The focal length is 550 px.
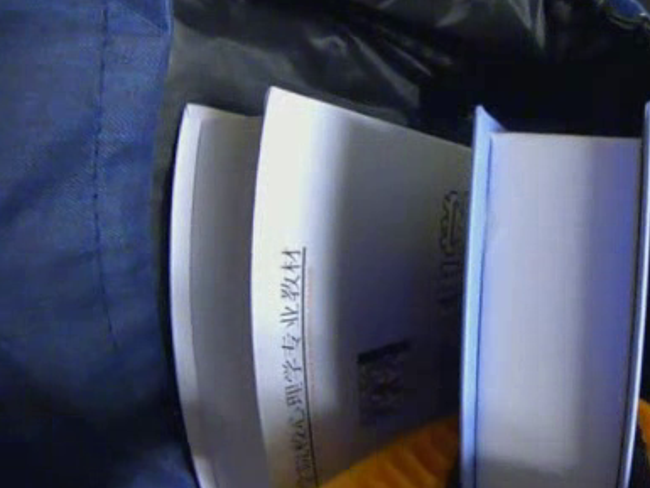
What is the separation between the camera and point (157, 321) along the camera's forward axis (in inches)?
5.85

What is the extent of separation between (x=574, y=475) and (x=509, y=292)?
4.8cm

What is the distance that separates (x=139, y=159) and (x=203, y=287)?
1.58 inches

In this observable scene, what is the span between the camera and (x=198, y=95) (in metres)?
0.148

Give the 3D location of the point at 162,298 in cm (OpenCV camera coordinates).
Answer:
(-4.8, 1.8, 15.0)

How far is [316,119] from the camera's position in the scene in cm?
11.9

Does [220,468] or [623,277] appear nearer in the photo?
[623,277]

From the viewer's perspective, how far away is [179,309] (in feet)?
0.477

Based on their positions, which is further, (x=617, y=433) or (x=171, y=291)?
(x=171, y=291)

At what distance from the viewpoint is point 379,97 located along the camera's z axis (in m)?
0.189

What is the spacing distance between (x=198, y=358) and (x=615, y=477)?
0.108m

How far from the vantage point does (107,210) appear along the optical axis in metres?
0.132

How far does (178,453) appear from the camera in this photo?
0.151m

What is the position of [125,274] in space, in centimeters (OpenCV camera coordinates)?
(-5.5, 1.0, 13.9)

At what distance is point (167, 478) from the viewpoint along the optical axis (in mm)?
146

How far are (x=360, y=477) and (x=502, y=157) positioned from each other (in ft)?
0.283

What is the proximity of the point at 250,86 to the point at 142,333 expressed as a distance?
0.086 m

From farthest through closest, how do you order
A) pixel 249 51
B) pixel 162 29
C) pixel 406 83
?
1. pixel 406 83
2. pixel 249 51
3. pixel 162 29

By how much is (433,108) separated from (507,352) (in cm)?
12.4

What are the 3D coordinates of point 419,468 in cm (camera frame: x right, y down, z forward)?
(1.7, 5.9, 11.6)

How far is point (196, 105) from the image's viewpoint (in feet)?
0.471

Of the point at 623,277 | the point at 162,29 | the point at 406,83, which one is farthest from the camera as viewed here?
the point at 406,83

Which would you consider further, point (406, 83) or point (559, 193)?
point (406, 83)
